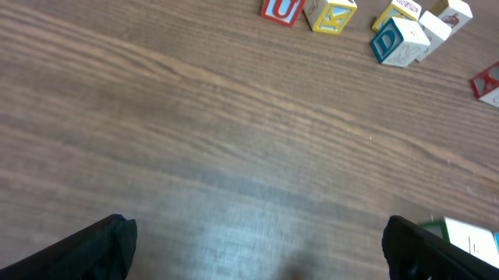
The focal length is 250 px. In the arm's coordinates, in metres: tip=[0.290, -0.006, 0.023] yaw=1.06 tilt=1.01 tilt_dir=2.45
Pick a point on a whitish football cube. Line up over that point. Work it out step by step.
Whitish football cube: at (437, 30)
Spot straight below the gripper: (228, 243)
Offset right in the image ~ 0.181 m
Offset up in the image ~ 0.190 m
Image right, in the arm's axes = (cos(yaw), sin(yaw)) = (cos(1.06), sin(1.06)) = (0.489, 0.872)
Image up, in the arm's axes = (-sin(yaw), cos(yaw)) = (-0.872, 0.489)
Move = offset right * image right + offset up * image up = 0.181 * (0.489, 0.872) + 0.190 * (-0.872, 0.489) = (-0.077, 0.251) m
Target = tip + move = (0.290, -0.006) + (-0.077, 0.251) = (0.213, 0.245) m
Distance to move = sqrt((-0.077)**2 + 0.251**2) = 0.263 m
Already lined up (within 0.02 m)? 0.263 >= 0.02, so no
